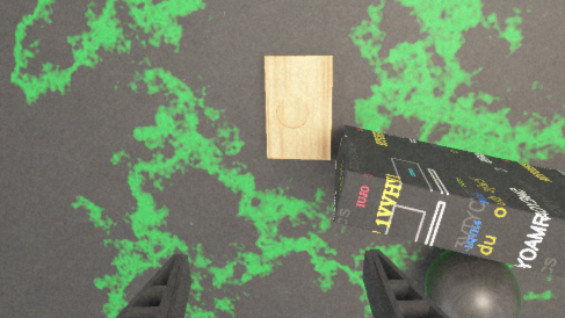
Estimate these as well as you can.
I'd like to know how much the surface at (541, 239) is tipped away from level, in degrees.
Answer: 0
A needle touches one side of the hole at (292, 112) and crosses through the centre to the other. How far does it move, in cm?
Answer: 2.7
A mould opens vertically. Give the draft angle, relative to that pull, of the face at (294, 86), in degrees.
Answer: 90
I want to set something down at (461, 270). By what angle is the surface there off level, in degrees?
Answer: 64
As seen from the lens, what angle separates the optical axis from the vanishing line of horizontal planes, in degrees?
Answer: 70
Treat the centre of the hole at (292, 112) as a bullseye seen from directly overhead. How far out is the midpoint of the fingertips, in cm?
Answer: 2.1
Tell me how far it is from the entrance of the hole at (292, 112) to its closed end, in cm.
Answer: 0.4
